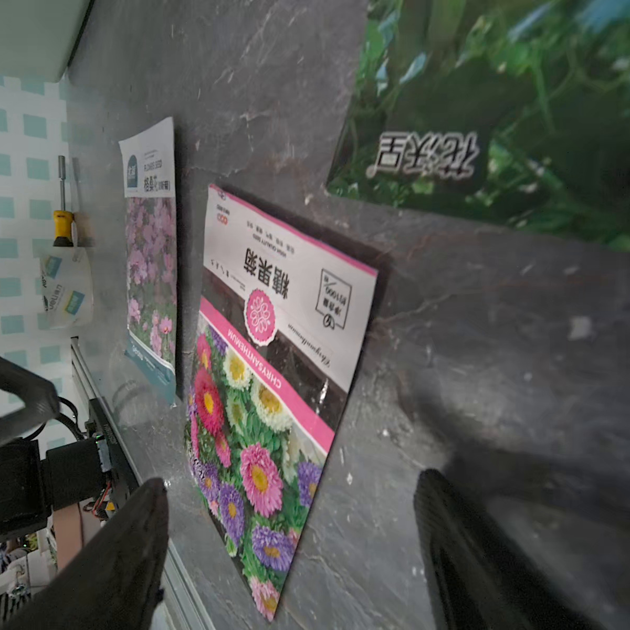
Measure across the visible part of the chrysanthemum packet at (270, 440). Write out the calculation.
Actual span ≈ 17.8 cm
Endpoints: (253, 599), (293, 228)
Apparent span = √((293 − 253)² + (599 − 228)²) = 373 px
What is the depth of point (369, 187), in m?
0.107
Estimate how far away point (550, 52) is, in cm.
7.0
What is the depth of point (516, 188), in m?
0.077
